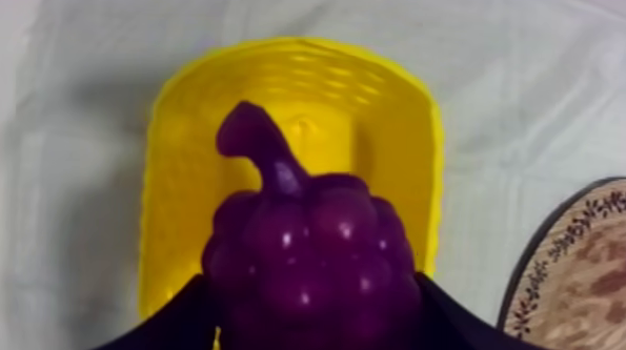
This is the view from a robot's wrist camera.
Operator: With the surface at (423, 256) as zero, what's the depth of the surface at (358, 90)?
Robot: 5.7 centimeters
Operator: How far back from the lens is the surface at (53, 274)?
Robot: 35.1 centimeters
Operator: Need depth of the surface at (579, 279) from the camera.
Robot: 34.9 centimeters
Operator: Estimate depth: the surface at (515, 91).
Robot: 36.4 centimeters
Operator: depth from camera for the surface at (394, 307)
Robot: 10.4 centimeters
Operator: From where this photo was taken, how far away is the surface at (414, 321)?
Robot: 10.7 centimeters
Operator: Please give distance of the surface at (358, 90) from the surface at (53, 274).
Robot: 35.0 centimeters
